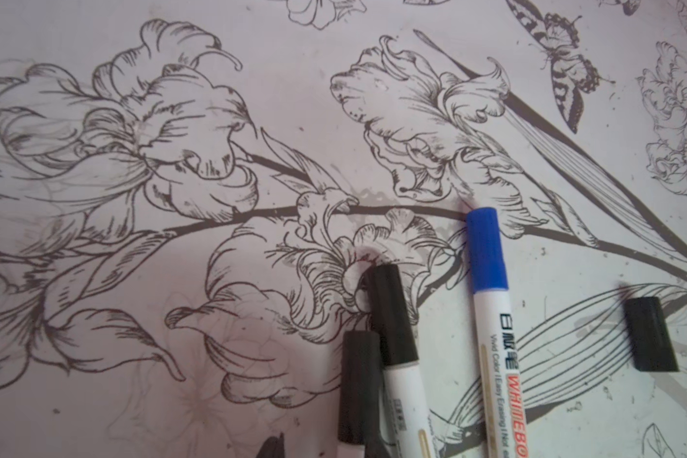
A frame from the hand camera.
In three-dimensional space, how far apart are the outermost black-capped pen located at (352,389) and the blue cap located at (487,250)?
Approximately 7.9 centimeters.
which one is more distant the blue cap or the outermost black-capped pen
The blue cap is further.
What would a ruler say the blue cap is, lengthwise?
Around 3.4 centimeters long.
